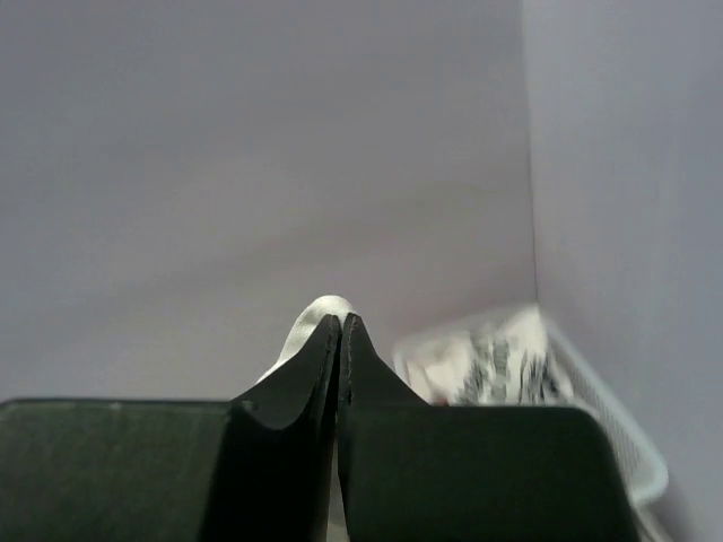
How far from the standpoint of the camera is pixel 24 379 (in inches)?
25.83

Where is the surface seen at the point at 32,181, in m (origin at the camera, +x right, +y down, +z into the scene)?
(-0.391, -0.115, 0.519)

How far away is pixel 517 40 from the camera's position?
53.5 centimetres

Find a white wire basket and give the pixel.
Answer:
(617,429)

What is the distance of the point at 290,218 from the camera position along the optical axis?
60.0 centimetres

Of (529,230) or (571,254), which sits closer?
(571,254)

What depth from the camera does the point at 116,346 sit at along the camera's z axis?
0.654 meters

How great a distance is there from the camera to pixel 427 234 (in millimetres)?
652

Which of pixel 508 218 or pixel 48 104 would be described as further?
pixel 508 218

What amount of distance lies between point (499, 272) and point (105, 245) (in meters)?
0.577

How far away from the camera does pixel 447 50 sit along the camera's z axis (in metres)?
0.528

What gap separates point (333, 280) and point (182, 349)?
0.258 metres

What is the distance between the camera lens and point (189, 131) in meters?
0.523

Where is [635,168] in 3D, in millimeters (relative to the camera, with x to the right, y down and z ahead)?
(257, -102, 411)

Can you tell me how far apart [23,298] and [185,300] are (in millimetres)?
208

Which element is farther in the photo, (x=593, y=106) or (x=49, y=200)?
(x=49, y=200)

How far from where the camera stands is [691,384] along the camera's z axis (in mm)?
432

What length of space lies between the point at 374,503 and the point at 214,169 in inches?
22.52
